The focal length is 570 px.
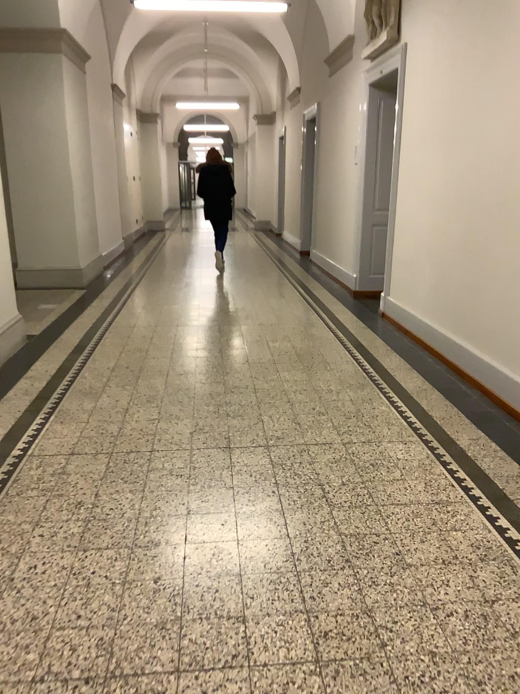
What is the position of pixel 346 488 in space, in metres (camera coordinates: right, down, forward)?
(0.39, 0.66, 2.55)

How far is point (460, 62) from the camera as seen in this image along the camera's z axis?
13.2 ft

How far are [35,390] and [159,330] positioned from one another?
4.89 feet

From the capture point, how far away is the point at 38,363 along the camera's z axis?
13.7 feet

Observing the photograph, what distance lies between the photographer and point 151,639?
1713mm

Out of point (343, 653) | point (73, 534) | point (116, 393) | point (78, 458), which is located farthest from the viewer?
point (116, 393)

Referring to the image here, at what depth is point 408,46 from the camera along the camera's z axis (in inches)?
186

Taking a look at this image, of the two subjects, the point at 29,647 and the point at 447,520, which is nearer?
the point at 29,647

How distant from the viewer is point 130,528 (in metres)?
2.25

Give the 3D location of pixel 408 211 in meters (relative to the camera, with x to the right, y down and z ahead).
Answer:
(1.27, -1.08, 4.84)

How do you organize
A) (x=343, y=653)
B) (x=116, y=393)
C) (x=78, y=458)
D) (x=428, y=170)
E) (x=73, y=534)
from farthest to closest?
1. (x=428, y=170)
2. (x=116, y=393)
3. (x=78, y=458)
4. (x=73, y=534)
5. (x=343, y=653)

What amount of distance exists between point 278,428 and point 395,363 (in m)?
1.40

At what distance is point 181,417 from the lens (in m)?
3.28

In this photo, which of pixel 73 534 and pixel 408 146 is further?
pixel 408 146

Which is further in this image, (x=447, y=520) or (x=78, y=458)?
(x=78, y=458)

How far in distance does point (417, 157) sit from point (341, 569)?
367cm

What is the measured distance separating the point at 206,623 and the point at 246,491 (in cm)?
79

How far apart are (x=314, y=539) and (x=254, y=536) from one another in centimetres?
23

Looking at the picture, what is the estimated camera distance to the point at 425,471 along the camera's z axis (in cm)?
268

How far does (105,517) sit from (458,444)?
5.81ft

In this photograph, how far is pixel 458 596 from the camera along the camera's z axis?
6.20ft

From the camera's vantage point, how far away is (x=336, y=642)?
5.60 ft

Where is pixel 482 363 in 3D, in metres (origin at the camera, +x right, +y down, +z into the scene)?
(1.43, 0.15, 3.66)
